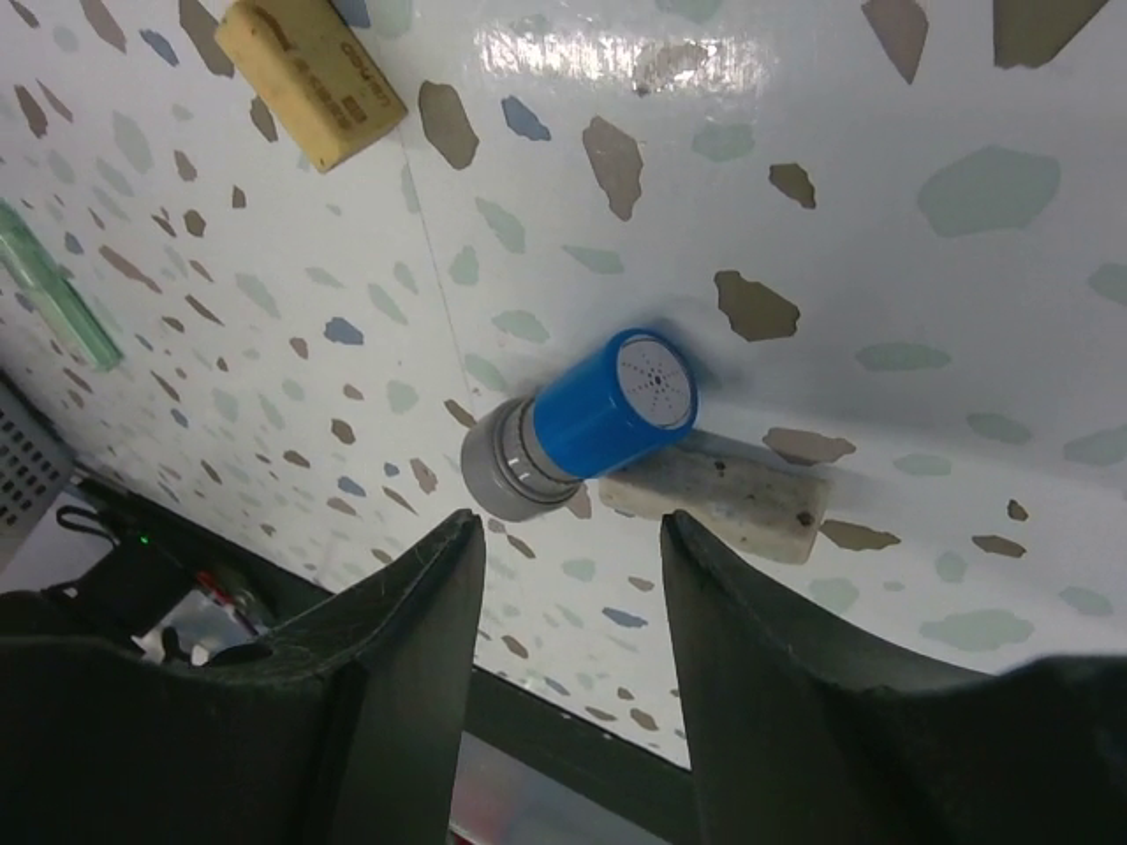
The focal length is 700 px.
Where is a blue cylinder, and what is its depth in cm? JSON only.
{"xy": [624, 404], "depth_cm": 14.7}
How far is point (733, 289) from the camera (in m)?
0.144
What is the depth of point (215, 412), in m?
0.331
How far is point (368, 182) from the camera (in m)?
0.175
